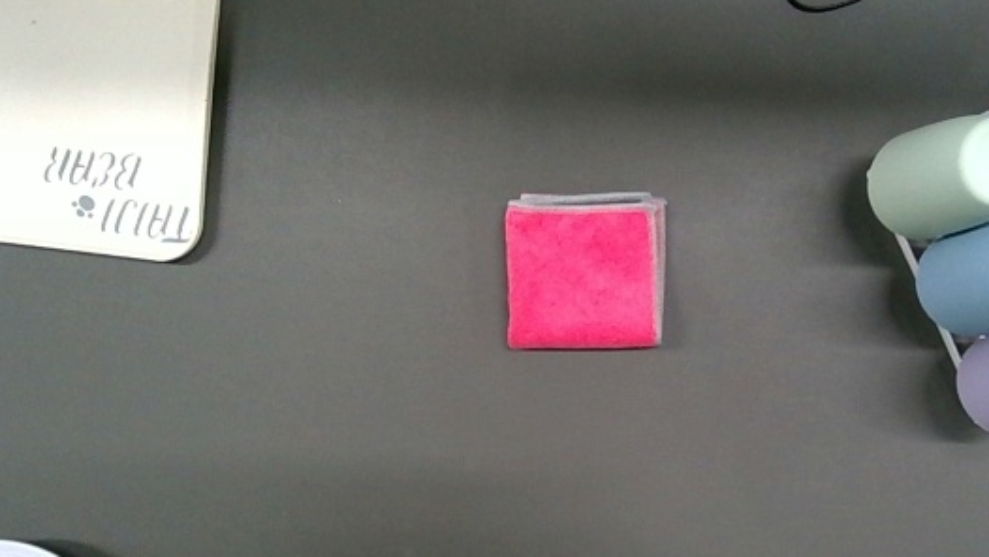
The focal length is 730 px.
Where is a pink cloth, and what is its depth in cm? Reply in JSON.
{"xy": [585, 253], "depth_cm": 57.1}
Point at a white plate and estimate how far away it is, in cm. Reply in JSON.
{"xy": [104, 8], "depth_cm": 59.6}
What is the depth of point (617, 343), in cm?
57.7
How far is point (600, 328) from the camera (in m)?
0.574
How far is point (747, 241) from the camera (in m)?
0.582
